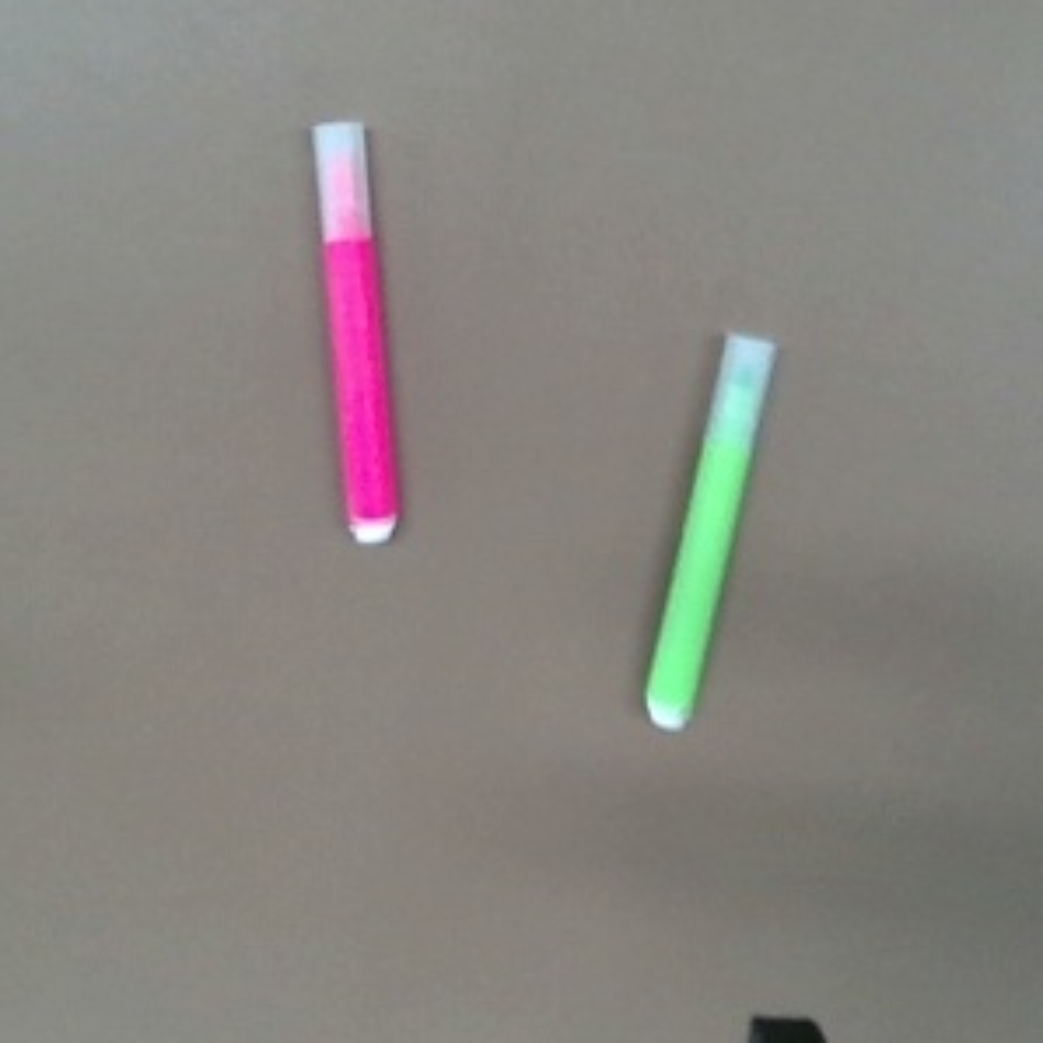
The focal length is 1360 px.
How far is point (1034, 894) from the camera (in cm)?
47.3
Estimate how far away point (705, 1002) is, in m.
0.489
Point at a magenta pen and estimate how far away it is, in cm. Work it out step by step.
Position in the image: (341, 141)
Opposite edges: (338, 122), (376, 544)
Size in pixels = √((376 − 338)² + (544 − 122)²) = 424 px
True size ≈ 13.3 cm
Depth = focal length × true size ÷ size in pixels = 1360 × 13.3 ÷ 424 = 42.7 cm
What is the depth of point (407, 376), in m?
0.438
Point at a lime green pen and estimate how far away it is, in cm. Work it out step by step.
Position in the image: (743, 376)
Opposite edges: (664, 725), (754, 336)
Size in pixels = √((754 − 664)² + (725 − 336)²) = 399 px
True size ≈ 13.1 cm
Depth = focal length × true size ÷ size in pixels = 1360 × 13.1 ÷ 399 = 44.7 cm
